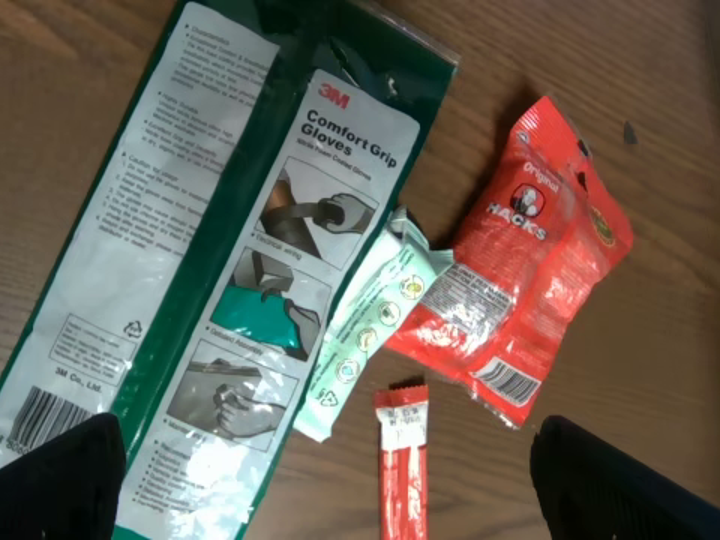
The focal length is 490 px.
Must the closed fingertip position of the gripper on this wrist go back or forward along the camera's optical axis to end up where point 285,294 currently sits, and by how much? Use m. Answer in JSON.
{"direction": "forward", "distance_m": 0.133}

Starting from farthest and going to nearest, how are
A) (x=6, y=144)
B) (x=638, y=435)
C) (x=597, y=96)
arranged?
(x=638, y=435) → (x=597, y=96) → (x=6, y=144)

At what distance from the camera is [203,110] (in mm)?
227

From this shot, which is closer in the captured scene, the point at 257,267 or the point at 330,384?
the point at 257,267

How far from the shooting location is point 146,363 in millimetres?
220

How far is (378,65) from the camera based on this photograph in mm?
247

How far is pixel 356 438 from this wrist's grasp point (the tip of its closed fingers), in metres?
0.20

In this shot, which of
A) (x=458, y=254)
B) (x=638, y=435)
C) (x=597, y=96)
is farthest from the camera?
(x=638, y=435)

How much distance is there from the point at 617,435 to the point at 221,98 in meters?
0.35

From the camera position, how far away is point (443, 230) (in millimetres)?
295

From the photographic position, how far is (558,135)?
0.29 meters

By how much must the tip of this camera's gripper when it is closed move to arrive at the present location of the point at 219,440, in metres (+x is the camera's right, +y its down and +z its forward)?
(-0.058, 0.047, 0.130)

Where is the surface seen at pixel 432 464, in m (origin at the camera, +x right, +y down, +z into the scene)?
(0.045, 0.122, 0.308)

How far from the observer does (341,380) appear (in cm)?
25.3

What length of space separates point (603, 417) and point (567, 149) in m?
0.19

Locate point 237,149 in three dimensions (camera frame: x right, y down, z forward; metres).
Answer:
(-0.058, -0.057, 0.228)

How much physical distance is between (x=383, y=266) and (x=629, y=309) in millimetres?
205

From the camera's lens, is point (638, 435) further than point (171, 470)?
Yes

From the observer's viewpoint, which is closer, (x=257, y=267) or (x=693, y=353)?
(x=257, y=267)

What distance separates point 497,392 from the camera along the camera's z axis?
11.57 inches

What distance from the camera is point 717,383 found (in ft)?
1.29

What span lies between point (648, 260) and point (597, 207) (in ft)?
0.29

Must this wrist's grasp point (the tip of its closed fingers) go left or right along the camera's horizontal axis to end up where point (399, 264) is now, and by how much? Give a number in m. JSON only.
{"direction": "right", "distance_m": 0.028}

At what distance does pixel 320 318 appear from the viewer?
23.4cm

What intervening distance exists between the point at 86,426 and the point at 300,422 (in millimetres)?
181

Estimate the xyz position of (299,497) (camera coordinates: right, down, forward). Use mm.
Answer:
(-35, 131, 278)

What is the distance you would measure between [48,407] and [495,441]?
0.857 ft
